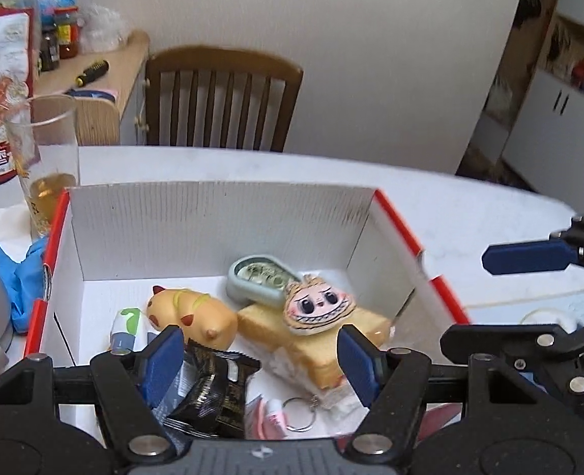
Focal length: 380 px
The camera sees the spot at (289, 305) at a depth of 0.27 metres.
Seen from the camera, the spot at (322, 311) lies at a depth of 0.26 metres.
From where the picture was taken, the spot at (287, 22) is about 1.02 metres away.
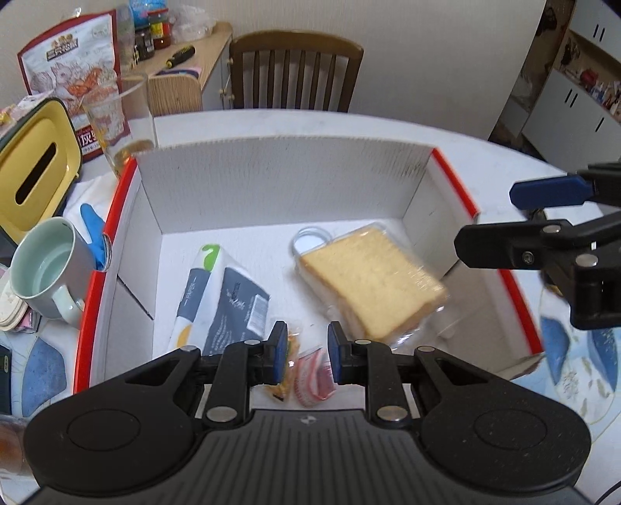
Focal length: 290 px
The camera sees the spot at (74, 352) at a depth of 0.20 metres.
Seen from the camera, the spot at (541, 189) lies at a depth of 0.13 metres.
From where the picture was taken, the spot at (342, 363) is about 0.10 metres away.
